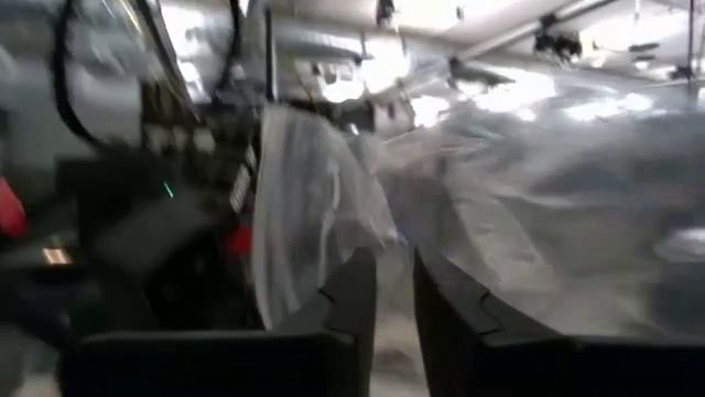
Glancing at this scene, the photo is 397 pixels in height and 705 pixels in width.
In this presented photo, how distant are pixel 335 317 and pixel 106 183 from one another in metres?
0.202

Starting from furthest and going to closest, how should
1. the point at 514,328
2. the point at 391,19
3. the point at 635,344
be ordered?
the point at 391,19, the point at 514,328, the point at 635,344

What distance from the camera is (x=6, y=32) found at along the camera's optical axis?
4.026 m

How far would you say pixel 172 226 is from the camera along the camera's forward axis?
0.536ft

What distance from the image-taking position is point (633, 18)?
10.611 ft

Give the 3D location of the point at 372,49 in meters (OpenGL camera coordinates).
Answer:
(0.229, 2.023, -4.759)

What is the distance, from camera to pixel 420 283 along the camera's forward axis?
8.9 centimetres

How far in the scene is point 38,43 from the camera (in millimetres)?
4133

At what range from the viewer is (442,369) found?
0.074m

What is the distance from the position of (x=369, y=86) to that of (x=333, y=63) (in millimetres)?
598

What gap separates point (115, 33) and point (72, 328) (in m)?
5.175

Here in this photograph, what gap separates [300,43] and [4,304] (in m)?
4.762

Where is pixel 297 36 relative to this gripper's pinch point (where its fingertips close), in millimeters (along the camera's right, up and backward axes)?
(-756, 2120, -4461)

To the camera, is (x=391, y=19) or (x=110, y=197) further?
(x=391, y=19)

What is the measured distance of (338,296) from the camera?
7.1cm

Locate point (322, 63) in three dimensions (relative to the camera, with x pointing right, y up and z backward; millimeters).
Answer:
(-463, 1881, -4893)

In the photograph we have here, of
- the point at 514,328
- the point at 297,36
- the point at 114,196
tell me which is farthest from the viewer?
the point at 297,36

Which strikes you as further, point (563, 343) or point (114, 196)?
point (114, 196)

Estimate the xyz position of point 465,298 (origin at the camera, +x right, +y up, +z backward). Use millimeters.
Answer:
(22, -20, -71)

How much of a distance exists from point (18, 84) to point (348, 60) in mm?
3975

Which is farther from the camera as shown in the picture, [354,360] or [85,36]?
[85,36]

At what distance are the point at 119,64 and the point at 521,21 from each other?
501.2 centimetres

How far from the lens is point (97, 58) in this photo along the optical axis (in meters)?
4.606

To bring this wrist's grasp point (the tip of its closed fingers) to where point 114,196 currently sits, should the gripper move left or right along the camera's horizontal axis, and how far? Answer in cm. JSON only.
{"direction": "left", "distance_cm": 14.9}

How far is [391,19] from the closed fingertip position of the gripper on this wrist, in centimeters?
456.6

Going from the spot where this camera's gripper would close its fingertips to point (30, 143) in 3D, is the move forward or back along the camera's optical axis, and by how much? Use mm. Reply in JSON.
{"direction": "forward", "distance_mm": 4073}

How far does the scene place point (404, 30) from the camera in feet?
15.234
